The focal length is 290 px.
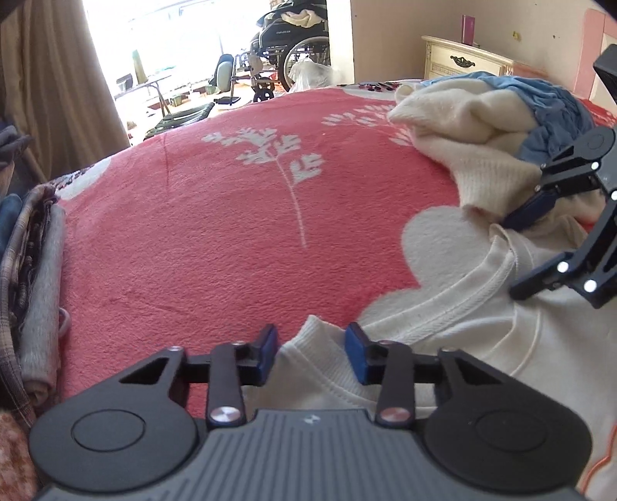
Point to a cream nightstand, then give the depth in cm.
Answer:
(462,61), 91.7 cm

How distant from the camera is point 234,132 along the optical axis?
12.81 inches

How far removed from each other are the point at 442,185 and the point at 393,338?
15.7 cm

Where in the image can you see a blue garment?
[559, 111]

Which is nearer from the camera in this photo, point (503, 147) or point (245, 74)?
point (503, 147)

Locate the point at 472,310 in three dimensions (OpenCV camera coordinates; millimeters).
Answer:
(95, 26, 148)

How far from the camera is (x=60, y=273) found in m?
0.19

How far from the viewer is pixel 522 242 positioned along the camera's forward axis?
176 millimetres

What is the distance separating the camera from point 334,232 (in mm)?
202

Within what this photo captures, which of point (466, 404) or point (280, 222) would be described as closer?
point (466, 404)

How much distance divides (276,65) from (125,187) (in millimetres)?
1697

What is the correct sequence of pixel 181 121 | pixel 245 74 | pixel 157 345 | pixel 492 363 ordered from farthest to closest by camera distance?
1. pixel 245 74
2. pixel 181 121
3. pixel 157 345
4. pixel 492 363

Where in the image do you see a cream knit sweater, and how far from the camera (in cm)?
(462, 127), 21.2 cm

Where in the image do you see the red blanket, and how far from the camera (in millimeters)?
(193, 230), 216 millimeters

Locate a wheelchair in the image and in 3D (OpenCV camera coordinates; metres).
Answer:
(292, 42), at (-0.102, -1.338, 1.361)

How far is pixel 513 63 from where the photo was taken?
0.70 m

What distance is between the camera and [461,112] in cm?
20.5

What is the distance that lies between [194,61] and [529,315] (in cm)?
288.9

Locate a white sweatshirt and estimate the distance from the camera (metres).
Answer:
(521,347), 0.129 metres

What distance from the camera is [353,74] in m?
1.22

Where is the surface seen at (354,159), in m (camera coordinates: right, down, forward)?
(0.043, -0.101, 0.261)

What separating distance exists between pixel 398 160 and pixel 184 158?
0.24m

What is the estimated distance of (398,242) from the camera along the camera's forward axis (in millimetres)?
191
